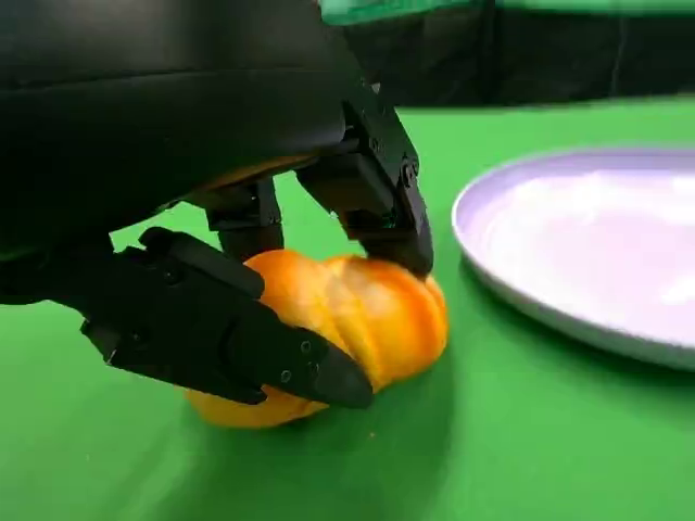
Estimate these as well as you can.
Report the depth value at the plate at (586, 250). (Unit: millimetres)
I'd say 226 mm.
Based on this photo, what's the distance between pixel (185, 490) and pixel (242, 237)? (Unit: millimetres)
89 mm
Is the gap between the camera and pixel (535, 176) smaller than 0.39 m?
yes
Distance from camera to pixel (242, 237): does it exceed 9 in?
no
